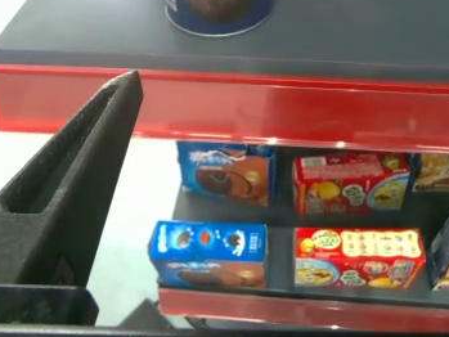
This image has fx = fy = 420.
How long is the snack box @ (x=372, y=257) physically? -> About 0.146 m
